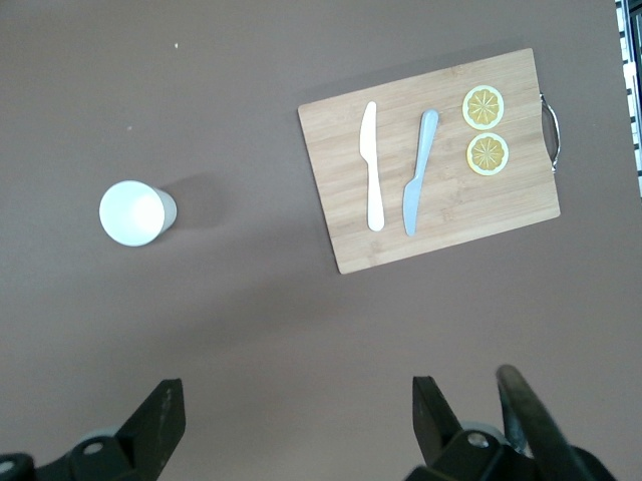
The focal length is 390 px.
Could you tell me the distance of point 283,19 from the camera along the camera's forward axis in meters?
0.511

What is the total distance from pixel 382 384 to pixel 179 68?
533 millimetres

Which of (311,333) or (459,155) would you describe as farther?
(311,333)

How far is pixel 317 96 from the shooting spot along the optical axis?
526 mm

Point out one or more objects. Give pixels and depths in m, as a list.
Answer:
- wooden cutting board (430, 160): 0.532 m

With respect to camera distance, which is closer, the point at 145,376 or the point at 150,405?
the point at 150,405

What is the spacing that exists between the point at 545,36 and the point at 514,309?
0.387m

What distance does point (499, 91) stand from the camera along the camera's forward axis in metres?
0.524

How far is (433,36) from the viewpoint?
52.3cm

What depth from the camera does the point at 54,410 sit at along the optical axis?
56.7 cm

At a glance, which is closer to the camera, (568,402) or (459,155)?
(459,155)

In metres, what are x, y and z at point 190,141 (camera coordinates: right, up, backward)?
(-0.182, 0.137, -0.527)

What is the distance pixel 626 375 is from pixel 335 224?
1.693 feet

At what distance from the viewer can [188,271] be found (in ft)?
1.805

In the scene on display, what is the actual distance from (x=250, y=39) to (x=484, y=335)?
1.760 feet

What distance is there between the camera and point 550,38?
52.9cm

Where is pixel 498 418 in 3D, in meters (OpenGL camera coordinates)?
(0.272, -0.275, -0.599)

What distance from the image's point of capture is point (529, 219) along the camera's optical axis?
552 millimetres
